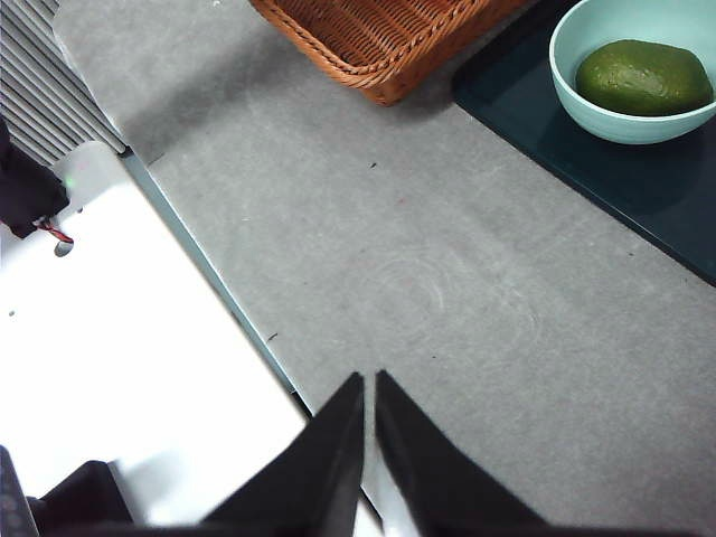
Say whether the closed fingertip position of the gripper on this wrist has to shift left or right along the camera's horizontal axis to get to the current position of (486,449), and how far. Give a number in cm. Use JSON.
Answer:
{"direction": "right", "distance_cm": 7.0}

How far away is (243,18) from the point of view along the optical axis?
0.526m

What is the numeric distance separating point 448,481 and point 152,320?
369 mm

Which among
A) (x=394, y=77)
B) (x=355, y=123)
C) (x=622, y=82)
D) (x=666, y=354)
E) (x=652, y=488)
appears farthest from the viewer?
(x=355, y=123)

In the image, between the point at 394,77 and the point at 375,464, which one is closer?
the point at 375,464

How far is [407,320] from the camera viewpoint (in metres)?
0.346

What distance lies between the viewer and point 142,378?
376 mm

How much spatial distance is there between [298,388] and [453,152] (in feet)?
0.700

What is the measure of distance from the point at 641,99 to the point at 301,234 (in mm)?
250

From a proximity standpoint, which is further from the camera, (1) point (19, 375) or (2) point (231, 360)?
(1) point (19, 375)

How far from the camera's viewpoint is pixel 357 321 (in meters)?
0.354

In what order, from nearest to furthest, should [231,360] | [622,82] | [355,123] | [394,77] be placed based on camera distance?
[622,82]
[231,360]
[394,77]
[355,123]

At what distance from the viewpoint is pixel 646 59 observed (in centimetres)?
31.9

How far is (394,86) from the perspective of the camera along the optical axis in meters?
0.403

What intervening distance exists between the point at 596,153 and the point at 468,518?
34.9cm

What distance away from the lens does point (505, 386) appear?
313 millimetres

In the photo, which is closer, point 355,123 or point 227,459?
point 227,459

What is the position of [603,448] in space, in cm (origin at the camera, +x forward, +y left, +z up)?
(28.7, -13.4, -10.3)

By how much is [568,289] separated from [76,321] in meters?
0.379

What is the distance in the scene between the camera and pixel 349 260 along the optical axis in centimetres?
37.7

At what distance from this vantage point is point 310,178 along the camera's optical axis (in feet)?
1.374

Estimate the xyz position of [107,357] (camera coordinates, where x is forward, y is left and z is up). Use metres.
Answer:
(0.391, 0.200, -0.070)

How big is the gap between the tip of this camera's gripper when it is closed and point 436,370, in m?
0.212

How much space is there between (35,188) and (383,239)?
31.7 centimetres

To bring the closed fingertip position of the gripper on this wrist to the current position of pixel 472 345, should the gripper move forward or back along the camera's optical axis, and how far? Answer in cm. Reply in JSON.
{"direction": "forward", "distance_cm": 20.5}

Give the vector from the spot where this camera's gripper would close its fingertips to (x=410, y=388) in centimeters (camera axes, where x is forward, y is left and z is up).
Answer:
(20.3, -2.7, -4.9)

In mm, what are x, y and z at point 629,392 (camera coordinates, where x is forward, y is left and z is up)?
(296, -153, -73)
